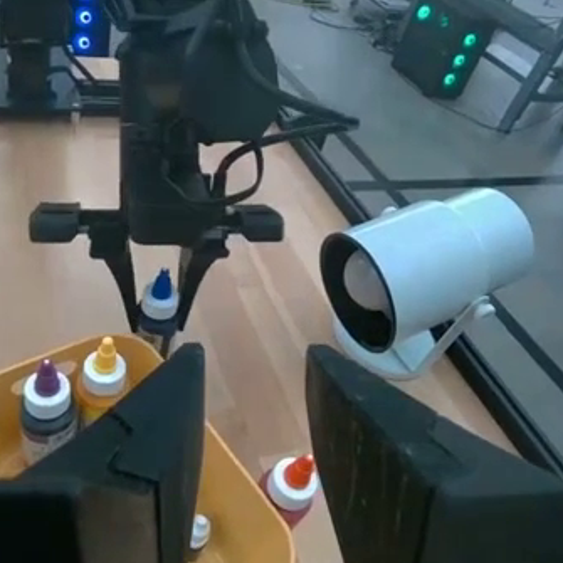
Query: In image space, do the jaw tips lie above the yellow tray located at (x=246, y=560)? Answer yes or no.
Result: Yes.
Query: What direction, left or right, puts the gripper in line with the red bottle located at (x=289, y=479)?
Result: Right, no doubt.
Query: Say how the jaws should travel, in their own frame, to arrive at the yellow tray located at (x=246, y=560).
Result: Shift 1.3 centimeters right, 22.7 centimeters down and 16.4 centimeters forward.
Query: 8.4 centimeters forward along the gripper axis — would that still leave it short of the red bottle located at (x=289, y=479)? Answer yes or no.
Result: yes
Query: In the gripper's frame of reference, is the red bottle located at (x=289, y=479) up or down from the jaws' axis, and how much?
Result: Go 16.5 centimeters down.
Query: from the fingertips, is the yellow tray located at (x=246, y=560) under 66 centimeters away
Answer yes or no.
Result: yes
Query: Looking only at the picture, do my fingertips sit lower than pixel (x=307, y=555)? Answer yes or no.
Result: No.
